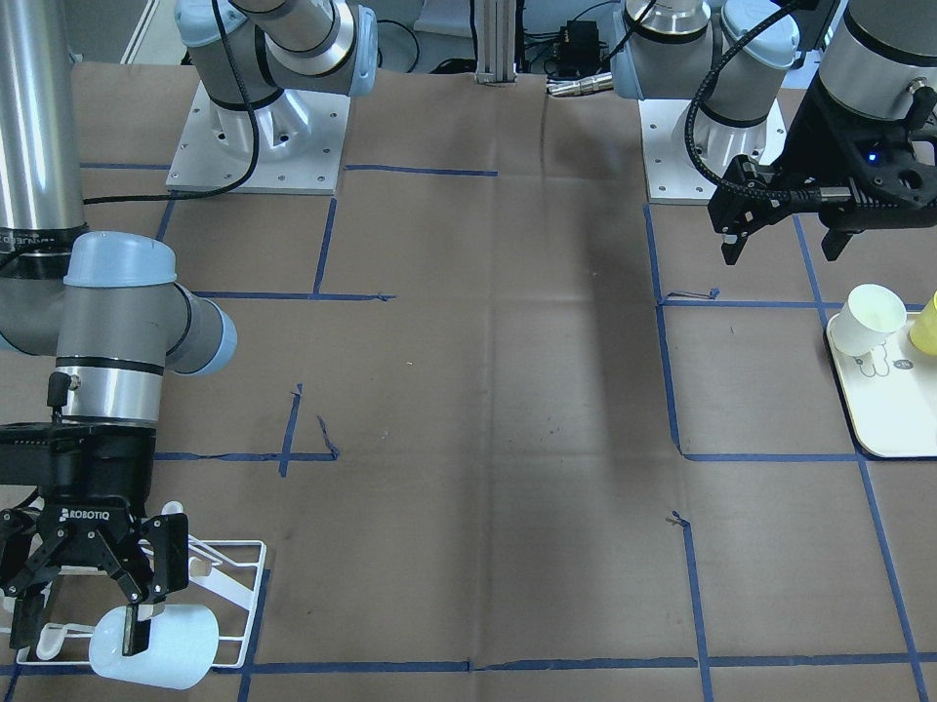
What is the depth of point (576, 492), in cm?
83.5
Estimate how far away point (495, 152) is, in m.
1.112
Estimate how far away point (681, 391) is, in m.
0.911
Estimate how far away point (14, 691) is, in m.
0.699
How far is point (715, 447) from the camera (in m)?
0.873
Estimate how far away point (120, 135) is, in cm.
109.7
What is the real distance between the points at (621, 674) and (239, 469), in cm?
50.8
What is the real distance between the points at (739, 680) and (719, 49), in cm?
80.0
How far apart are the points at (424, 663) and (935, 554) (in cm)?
61.7
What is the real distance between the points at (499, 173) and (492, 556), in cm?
60.9
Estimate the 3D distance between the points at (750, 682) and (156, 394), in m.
0.656
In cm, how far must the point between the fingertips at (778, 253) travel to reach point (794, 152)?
12.7
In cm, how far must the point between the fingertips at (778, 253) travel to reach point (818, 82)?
17.5
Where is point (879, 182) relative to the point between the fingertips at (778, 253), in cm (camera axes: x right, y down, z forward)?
0.0, -1.6, -18.1
